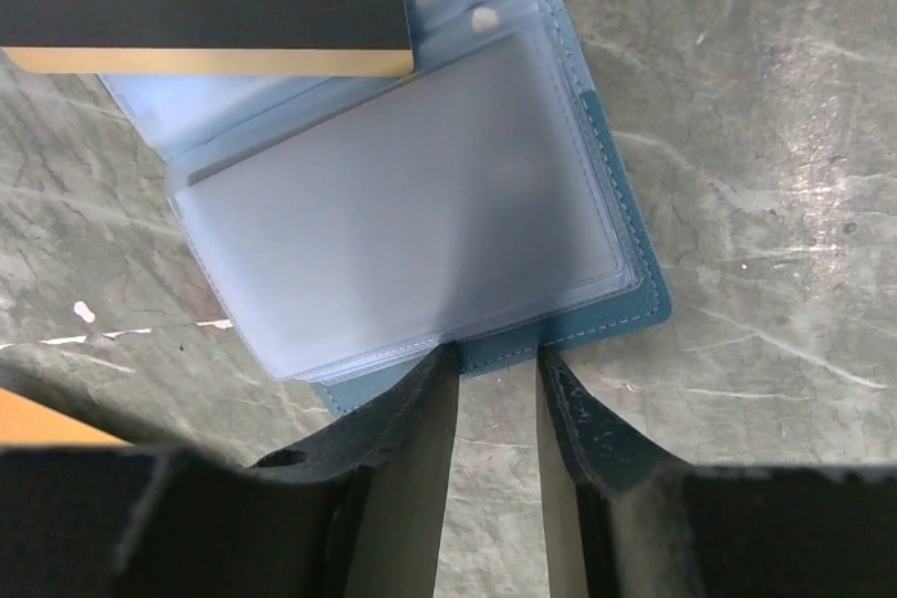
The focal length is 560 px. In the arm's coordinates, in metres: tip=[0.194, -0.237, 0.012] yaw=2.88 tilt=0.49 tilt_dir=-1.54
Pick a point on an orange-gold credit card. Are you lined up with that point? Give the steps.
Orange-gold credit card: pixel (73, 27)
Where the gripper would land: (496, 358)
Error right in the picture ≈ -0.080 m
Error up in the picture ≈ 0.080 m
Picture right, in the arm's axes = (cos(yaw), sin(yaw)) = (cos(2.88), sin(2.88)) = (-0.966, 0.259)
Picture up, in the arm's axes = (-sin(yaw), cos(yaw)) = (-0.259, -0.966)
Move = error right * picture right + error up * picture up = -0.080 * (-0.966, 0.259) + 0.080 * (-0.259, -0.966) = (0.057, -0.098) m
Target = tip + move = (0.194, -0.237) + (0.057, -0.098) = (0.251, -0.335) m
Distance to move = sqrt(0.057^2 + (-0.098)^2) = 0.113 m
Lined up (within 0.02 m)? 0.113 >= 0.02, so no
